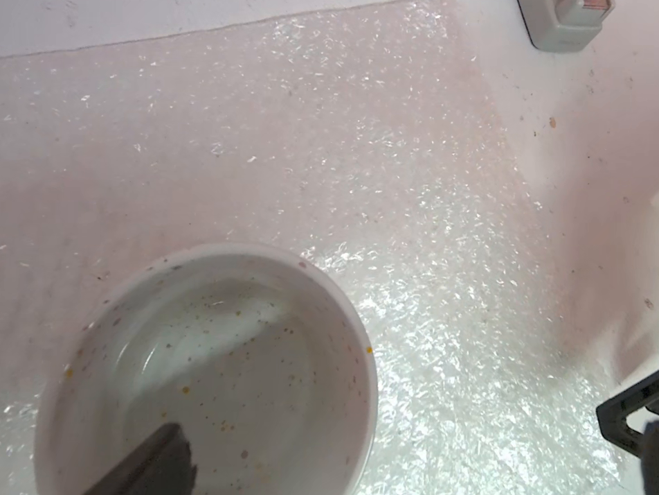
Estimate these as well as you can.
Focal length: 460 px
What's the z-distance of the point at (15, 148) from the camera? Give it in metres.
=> 0.230 m.
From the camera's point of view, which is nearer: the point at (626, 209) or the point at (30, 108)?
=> The point at (30, 108).
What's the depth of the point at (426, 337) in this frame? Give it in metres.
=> 0.253 m.
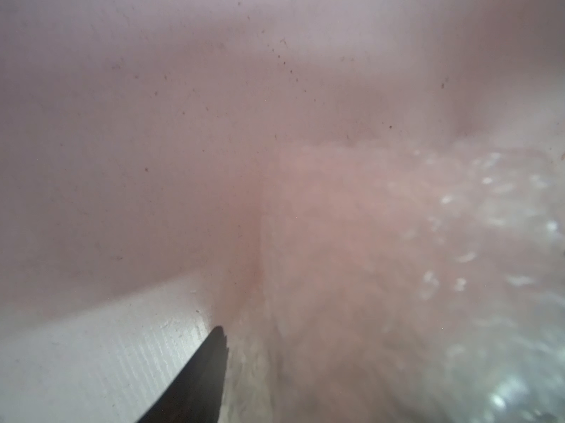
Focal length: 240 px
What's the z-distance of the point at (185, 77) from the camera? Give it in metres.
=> 0.104 m.
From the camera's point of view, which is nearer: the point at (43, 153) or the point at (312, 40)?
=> The point at (43, 153).
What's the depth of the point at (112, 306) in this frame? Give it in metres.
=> 0.110 m.
